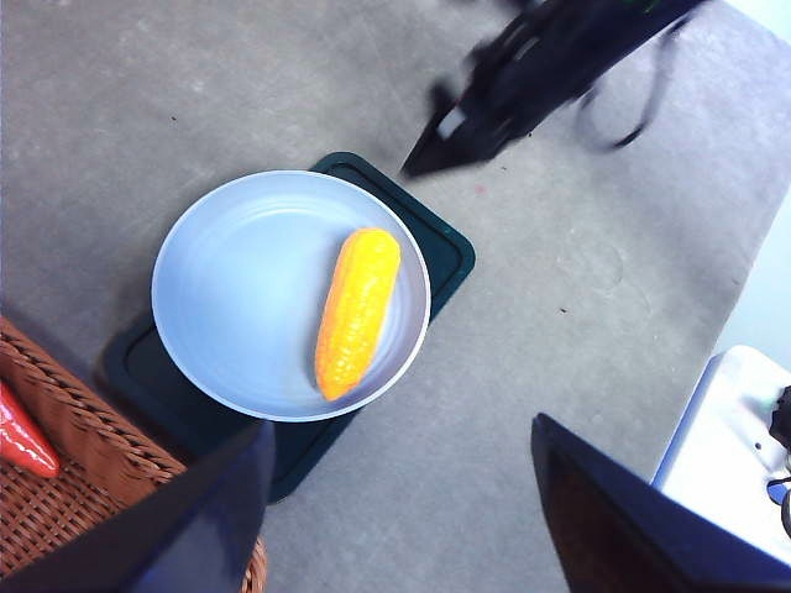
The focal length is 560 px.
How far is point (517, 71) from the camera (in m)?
0.367
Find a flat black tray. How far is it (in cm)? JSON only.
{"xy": [439, 236], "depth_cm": 49.7}
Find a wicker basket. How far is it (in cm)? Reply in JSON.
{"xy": [62, 496], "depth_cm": 35.4}
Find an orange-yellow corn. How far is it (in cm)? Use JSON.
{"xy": [356, 310], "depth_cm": 41.4}
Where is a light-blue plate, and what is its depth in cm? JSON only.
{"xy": [236, 284], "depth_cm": 44.2}
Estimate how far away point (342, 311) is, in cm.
41.4
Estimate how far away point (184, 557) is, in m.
0.083
